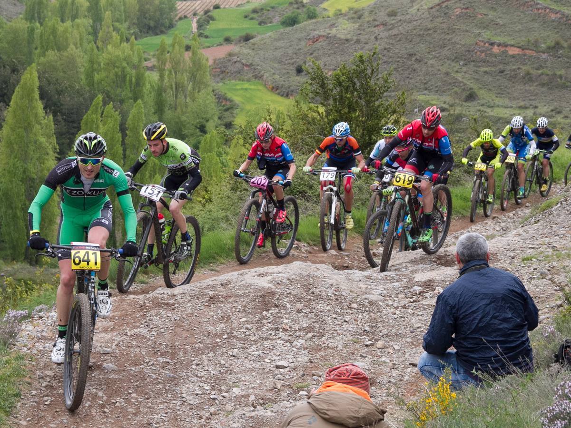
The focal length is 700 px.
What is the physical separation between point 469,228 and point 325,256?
176 inches

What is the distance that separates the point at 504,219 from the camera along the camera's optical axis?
15174 millimetres

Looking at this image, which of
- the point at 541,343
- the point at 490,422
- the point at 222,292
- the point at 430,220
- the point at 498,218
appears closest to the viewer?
the point at 490,422

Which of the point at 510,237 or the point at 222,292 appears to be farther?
the point at 510,237

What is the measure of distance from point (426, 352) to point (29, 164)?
180ft

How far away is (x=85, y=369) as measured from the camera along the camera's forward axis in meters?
5.49

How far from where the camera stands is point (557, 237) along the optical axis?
11027mm

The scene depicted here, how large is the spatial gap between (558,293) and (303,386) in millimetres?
3579

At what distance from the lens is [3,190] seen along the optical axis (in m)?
54.0

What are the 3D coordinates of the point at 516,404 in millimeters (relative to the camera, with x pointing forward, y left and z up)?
(4284, -1445, -1193)

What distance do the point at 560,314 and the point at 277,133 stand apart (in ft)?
50.6

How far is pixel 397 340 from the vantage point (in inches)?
297

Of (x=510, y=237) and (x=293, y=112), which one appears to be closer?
(x=510, y=237)

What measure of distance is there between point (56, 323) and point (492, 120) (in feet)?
176

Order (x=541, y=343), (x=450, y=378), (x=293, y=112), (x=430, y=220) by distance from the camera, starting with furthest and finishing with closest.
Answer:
(x=293, y=112)
(x=430, y=220)
(x=541, y=343)
(x=450, y=378)

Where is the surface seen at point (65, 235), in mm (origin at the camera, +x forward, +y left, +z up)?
(6709, 2084, -206)

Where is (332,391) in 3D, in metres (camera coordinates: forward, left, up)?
(4.31, -0.29, -1.10)

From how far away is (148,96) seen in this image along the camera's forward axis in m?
80.1

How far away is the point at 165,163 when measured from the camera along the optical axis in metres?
9.27

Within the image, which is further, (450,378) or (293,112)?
(293,112)

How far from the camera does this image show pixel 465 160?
576 inches

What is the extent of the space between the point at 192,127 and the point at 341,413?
72.3 metres

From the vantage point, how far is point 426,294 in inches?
349
